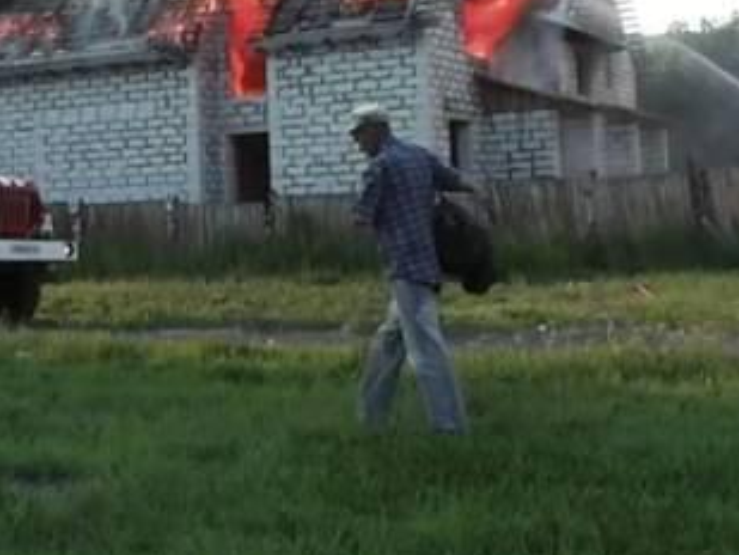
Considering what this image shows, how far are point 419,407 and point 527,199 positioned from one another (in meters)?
12.5

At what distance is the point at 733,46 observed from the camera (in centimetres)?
5316

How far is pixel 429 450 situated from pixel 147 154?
2068 centimetres

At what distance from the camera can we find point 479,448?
6.38m

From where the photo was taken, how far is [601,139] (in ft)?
100

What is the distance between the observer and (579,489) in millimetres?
5650

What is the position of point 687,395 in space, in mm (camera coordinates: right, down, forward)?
(1846, 681, 8278)

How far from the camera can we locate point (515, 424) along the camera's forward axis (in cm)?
723

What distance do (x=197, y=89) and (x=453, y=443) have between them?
20.1 m

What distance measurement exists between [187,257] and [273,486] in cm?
1573

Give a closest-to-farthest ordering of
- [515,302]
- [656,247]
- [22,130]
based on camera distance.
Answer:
[515,302]
[656,247]
[22,130]

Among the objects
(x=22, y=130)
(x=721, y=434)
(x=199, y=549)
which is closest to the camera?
(x=199, y=549)

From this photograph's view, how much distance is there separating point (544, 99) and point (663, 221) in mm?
8394

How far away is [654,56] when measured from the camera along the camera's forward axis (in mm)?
45040

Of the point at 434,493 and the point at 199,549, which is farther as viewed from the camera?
the point at 434,493

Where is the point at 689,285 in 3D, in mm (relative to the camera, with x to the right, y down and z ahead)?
(3811, 85, 16841)

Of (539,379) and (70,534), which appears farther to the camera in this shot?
(539,379)

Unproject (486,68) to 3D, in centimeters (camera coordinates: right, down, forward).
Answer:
(225, -401, 2641)

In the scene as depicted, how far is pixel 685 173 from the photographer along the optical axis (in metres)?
20.7

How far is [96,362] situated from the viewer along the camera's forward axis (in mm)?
10596

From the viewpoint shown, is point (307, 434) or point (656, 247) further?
point (656, 247)

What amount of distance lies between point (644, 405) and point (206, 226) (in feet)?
46.2

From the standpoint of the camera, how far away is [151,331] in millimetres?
13913
